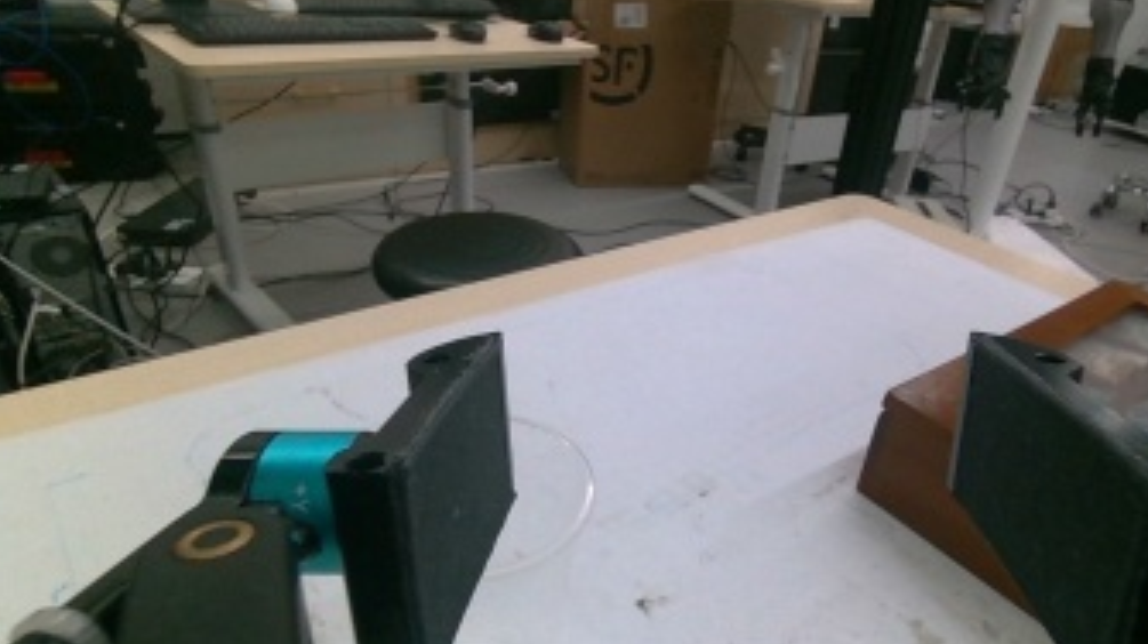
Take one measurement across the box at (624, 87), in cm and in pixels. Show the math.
Actual size ≈ 53.5 cm
Endpoints: (568, 79), (717, 102)
Size in the image = √((717 − 568)² + (102 − 79)²) = 151 px
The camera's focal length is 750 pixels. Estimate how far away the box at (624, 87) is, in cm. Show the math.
Depth = focal length × actual size ÷ size in the image = 750 × 53.5 ÷ 151 = 265.7 cm
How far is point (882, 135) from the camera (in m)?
1.56
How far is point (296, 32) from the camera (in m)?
1.31
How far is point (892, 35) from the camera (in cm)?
144.7
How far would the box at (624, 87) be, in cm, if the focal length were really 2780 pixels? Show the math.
Depth = focal length × actual size ÷ size in the image = 2780 × 53.5 ÷ 151 = 985.0 cm
